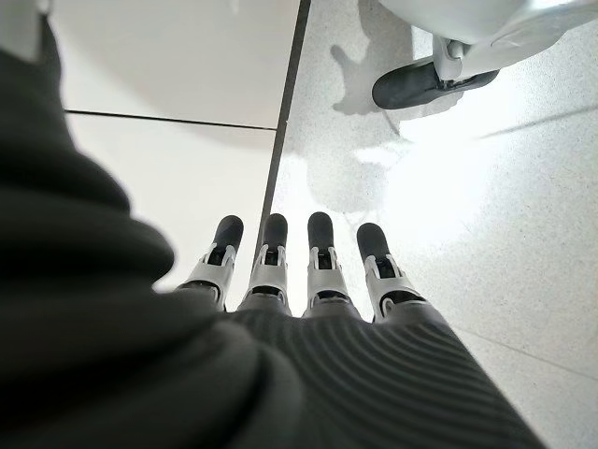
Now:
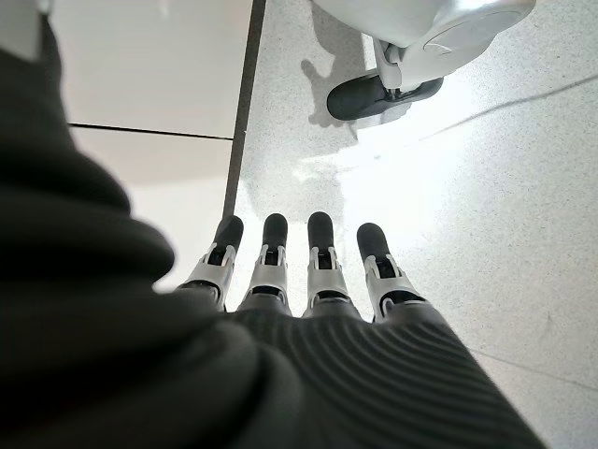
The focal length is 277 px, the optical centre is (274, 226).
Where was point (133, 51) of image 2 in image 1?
[194, 50]
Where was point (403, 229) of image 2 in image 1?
[447, 223]
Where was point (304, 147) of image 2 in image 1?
[346, 137]
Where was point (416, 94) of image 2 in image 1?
[470, 83]
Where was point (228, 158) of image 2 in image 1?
[271, 148]
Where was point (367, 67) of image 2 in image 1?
[417, 55]
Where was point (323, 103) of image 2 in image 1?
[368, 92]
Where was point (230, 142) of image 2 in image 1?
[273, 132]
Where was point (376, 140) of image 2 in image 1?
[422, 130]
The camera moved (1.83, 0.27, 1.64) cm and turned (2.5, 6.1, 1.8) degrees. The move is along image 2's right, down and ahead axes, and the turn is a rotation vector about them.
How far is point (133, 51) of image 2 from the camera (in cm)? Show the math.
Same point in image 1: (194, 50)
Lens distortion: small
With the camera's turn undone = (194, 50) rotated by (-2.5, -6.1, -1.8) degrees = (158, 63)
Shift in x = 158 − 133 = 25 px
Pixels from centre = 158 − 274 = -116 px
Depth = (focal length × move right − pixels from centre × move ahead) ÷ shift = (277 × 1.83 − (-116) × 1.64) ÷ 25 = (506.91 − (-190.24)) ÷ 25 = 697.15 ÷ 25 = 27.9 cm
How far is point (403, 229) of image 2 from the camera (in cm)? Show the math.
Same point in image 1: (447, 223)
Lens distortion: small
With the camera's turn undone = (447, 223) rotated by (-2.5, -6.1, -1.8) degrees = (408, 230)
Shift in x = 408 − 403 = 5 px, too small to triangulate
Depth by eye ≈ 52.9 cm
